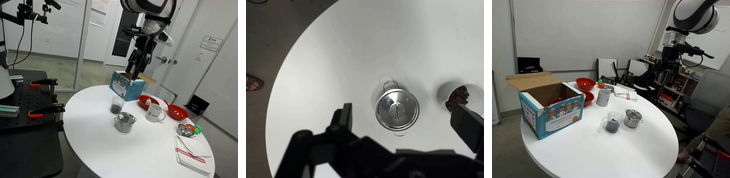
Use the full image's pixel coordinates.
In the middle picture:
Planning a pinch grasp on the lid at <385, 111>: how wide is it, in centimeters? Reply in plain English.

The width across the lid at <385, 111> works out to 10.1 cm.

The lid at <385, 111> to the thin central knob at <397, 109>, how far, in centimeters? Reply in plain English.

Measured point to point, the lid at <385, 111> and the thin central knob at <397, 109> are 2.7 cm apart.

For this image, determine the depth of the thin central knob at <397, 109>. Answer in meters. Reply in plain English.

The distance between the lens and the thin central knob at <397, 109> is 0.419 m.

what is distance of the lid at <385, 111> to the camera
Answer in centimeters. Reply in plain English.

Looking through the camera, the lid at <385, 111> is about 42.3 cm away.

